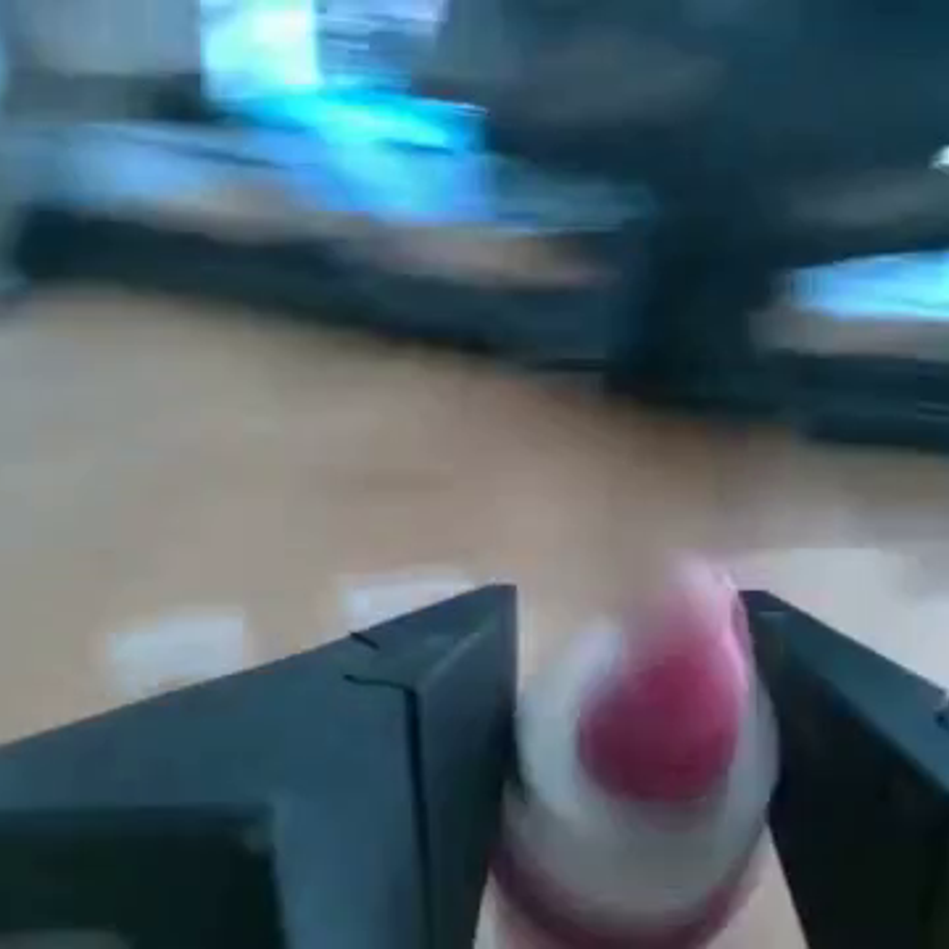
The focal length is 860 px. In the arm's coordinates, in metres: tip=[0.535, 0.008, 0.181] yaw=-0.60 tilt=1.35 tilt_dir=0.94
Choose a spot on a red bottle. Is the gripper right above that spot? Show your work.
Red bottle: pixel (649, 710)
Spot straight below the gripper: below the picture
Gap right in the picture ≈ -0.004 m
Gap up in the picture ≈ -0.028 m (measured in the arm's xy plane; from this camera angle, the point appears above the landing spot)
Picture right, in the arm's axes = (cos(yaw), sin(yaw)) = (cos(-0.60), sin(-0.60)) = (0.825, -0.565)
Picture up, in the arm's axes = (-sin(yaw), cos(yaw)) = (0.565, 0.825)
Move = gap right × picture right + gap up × picture up = -0.004 × (0.825, -0.565) + (-0.028) × (0.565, 0.825) = (-0.019, -0.021) m
New position = tip + move = (0.535, 0.008) + (-0.019, -0.021) = (0.516, -0.013) m
Distance to move = √((-0.019)² + (-0.021)²) = 0.028 m
Lined up (within 0.02 m)? 0.028 ≥ 0.02, so no
